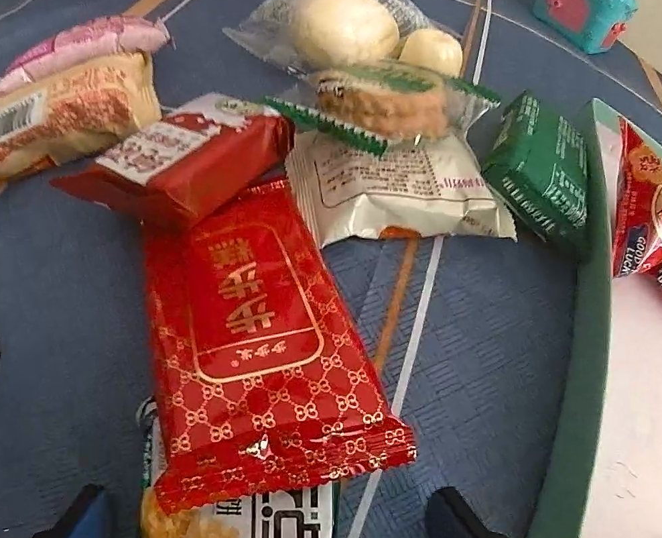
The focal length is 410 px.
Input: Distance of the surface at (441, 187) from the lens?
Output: 0.144 m.
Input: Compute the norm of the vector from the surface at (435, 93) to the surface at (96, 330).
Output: 0.145 m.
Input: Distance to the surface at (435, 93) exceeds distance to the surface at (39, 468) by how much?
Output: 0.042 m.
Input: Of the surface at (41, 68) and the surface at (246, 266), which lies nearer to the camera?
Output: The surface at (246, 266).
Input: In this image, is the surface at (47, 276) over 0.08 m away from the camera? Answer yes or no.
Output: Yes.
